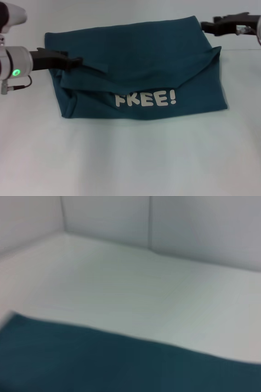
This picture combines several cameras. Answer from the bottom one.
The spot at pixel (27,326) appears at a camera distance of 592 mm.
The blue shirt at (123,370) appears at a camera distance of 473 mm.
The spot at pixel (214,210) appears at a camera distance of 809 mm.
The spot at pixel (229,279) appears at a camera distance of 772 mm.
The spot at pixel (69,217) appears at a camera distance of 1112 mm.
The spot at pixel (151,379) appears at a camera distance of 454 mm.
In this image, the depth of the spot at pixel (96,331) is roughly 572 mm.
